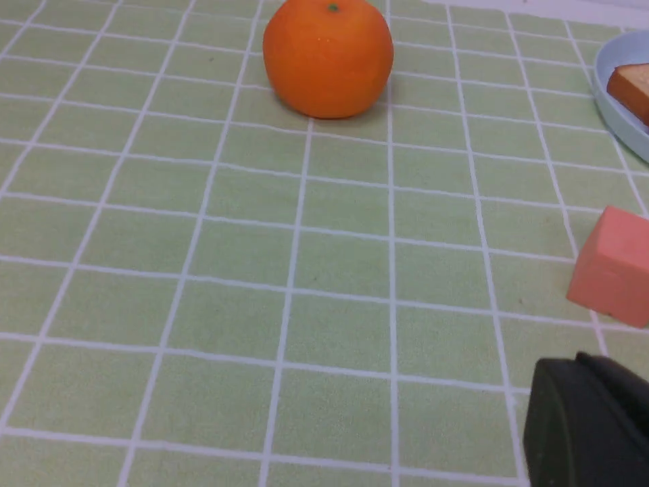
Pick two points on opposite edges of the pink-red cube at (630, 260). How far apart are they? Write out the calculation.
Real size ≈ 4.6 cm
Endpoints: (609, 314), (647, 219)
Size in the image = √((647 − 609)² + (314 − 219)²) = 102 px
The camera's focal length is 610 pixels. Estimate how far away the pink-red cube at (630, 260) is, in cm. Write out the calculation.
Distance from the camera = focal length × real size ÷ size in the image = 610 × 4.6 ÷ 102 = 27.5 cm
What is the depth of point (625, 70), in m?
0.394
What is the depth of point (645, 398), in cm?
9.5
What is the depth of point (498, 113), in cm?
38.9
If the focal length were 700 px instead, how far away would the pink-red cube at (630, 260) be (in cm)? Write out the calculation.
Distance from the camera = focal length × real size ÷ size in the image = 700 × 4.6 ÷ 102 = 31.6 cm
